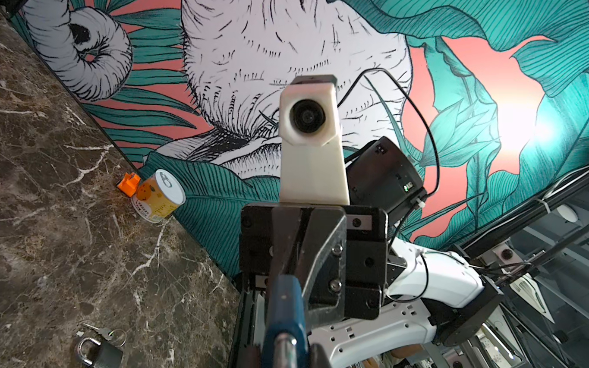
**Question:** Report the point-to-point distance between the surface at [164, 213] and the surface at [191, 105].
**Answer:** The distance is about 24.1 centimetres.

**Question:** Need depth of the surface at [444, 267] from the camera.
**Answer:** About 39.1 centimetres.

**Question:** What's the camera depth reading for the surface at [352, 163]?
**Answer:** Estimated at 28.0 centimetres.

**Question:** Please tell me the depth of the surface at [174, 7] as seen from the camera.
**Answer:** It's 59.0 centimetres away.

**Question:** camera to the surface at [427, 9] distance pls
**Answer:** About 61.1 centimetres.

